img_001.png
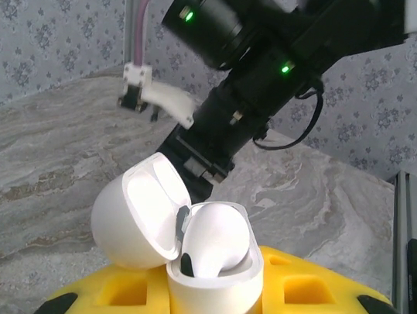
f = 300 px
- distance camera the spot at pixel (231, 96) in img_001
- The spot at pixel (231, 96) in img_001 sits about 9.7 inches away.
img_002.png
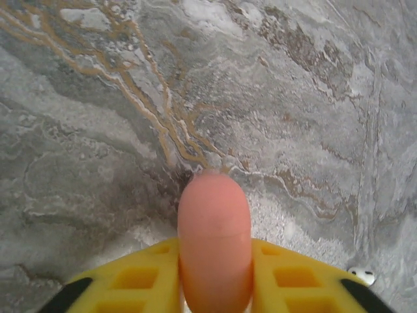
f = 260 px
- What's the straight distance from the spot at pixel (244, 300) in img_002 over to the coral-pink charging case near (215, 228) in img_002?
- That's roughly 1.0 inches.
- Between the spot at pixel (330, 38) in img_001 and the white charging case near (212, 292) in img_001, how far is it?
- Close to 7.4 inches.
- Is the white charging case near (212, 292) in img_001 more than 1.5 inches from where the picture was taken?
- yep
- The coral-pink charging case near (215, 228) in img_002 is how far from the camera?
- I'd say 2.9 inches.
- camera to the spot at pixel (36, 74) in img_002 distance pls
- About 3.4 inches from the camera.
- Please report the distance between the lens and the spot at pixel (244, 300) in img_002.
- It's roughly 3.0 inches from the lens.
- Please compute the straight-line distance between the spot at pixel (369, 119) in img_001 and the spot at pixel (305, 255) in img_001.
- About 14.8 inches, straight-line.
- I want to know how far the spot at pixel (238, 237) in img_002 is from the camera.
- Looks like 3.0 inches.
